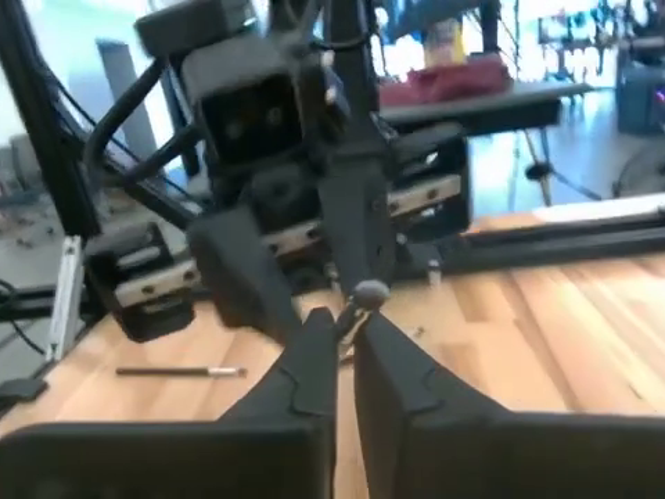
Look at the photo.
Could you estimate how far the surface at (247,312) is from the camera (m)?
0.168 metres.
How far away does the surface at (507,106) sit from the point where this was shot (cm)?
79.6 centimetres.
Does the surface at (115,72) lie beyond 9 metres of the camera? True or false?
False.
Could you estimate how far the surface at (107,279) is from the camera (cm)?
19.3 centimetres.
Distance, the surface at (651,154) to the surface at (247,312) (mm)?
2755 millimetres.
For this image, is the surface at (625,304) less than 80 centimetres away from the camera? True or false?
True.
